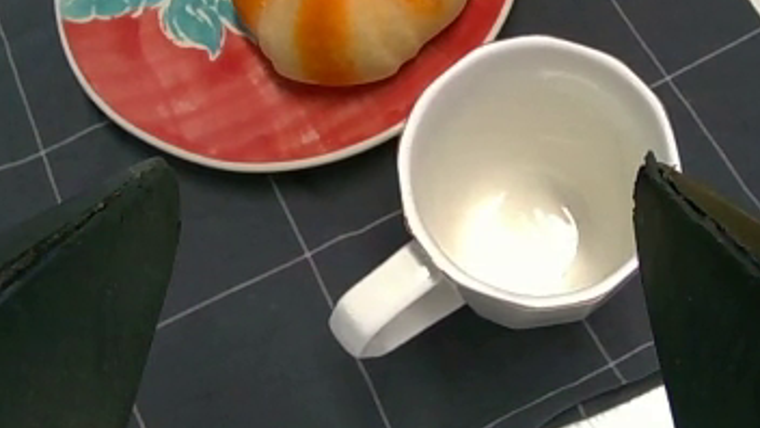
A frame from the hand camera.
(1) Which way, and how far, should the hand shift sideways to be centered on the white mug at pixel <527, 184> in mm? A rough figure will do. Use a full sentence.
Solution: Lining my fingers up with the white mug at pixel <527, 184> takes a sideways move of 39 mm to the right.
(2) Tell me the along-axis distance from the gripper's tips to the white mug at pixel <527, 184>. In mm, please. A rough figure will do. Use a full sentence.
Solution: The gripper's remaining advance to be level with the white mug at pixel <527, 184> is 94 mm.
